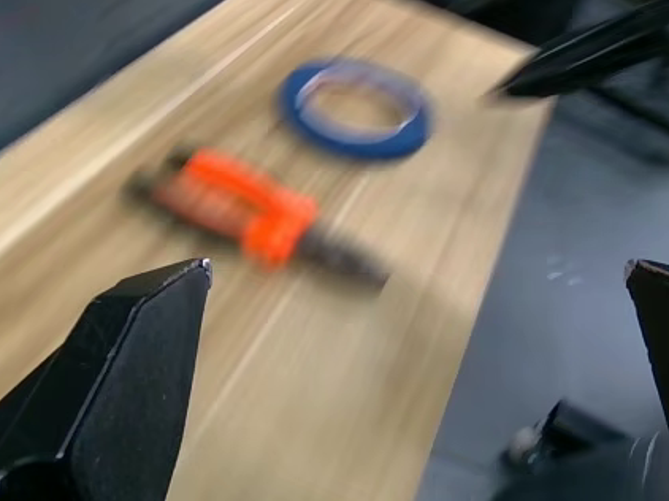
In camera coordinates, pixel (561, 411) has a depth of 34.2 inches.
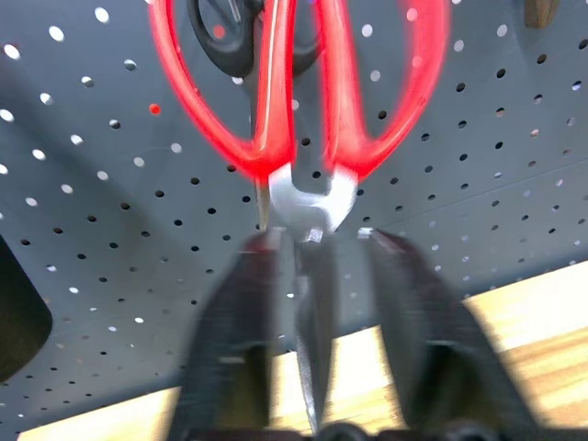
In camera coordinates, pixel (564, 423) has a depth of 8.9 inches.
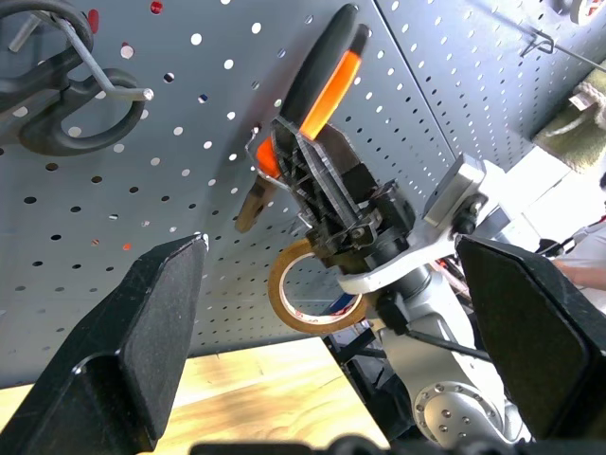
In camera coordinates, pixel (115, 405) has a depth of 2.5 inches.
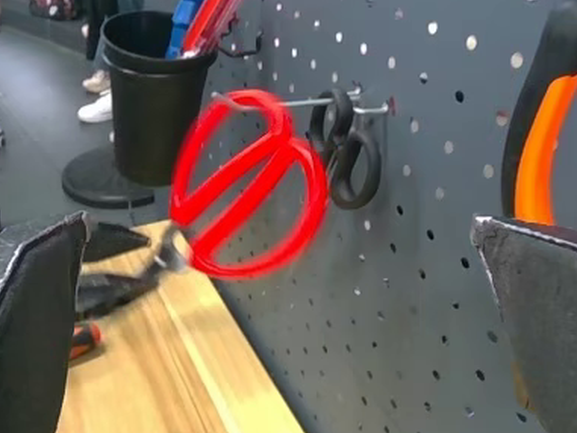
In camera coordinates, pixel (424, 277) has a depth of 12.4 inches.
